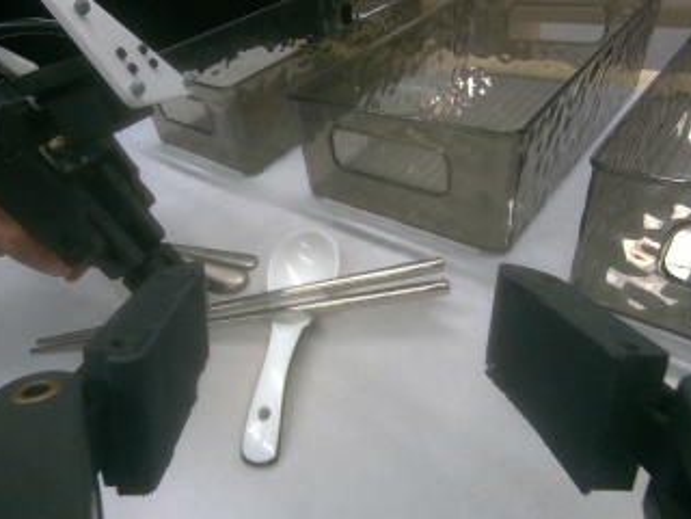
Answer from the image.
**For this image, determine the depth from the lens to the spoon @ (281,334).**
0.234 m

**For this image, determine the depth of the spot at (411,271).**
0.256 m

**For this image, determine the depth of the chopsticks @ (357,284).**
0.255 m

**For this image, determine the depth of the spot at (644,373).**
0.070 m

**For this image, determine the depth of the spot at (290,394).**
0.222 m

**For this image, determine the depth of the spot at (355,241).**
0.304 m

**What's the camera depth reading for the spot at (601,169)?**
0.198 m

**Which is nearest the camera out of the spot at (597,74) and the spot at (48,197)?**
the spot at (48,197)

